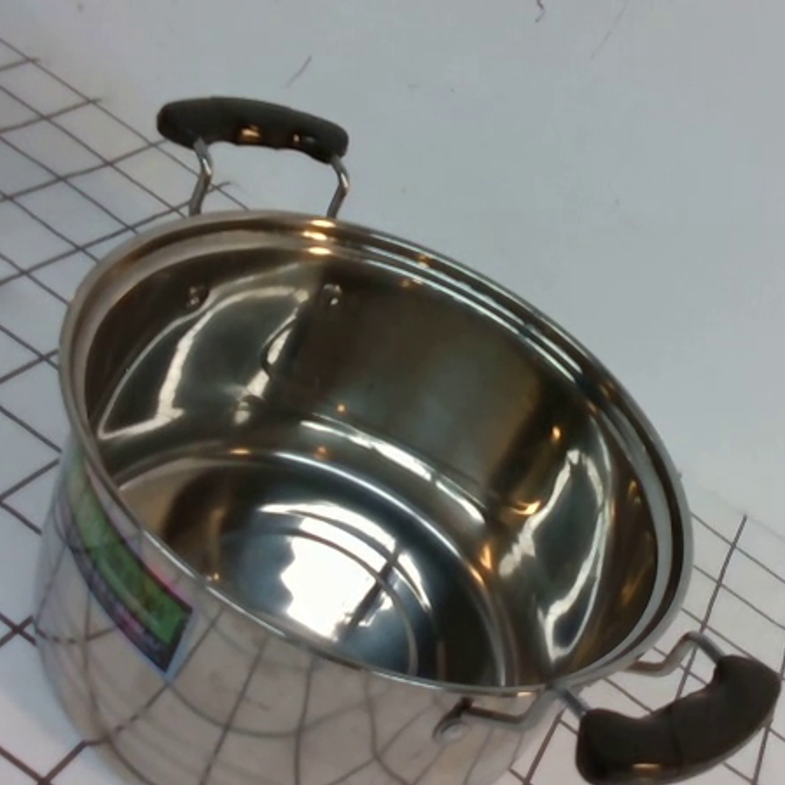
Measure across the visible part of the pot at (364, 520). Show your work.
Physical span ≈ 24.2 cm
Edges: (136, 778), (550, 320)
Span in the image = √((550 - 136)² + (778 - 320)²) = 617 px
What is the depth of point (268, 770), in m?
0.334
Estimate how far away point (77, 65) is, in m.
0.682
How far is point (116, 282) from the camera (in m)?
0.359
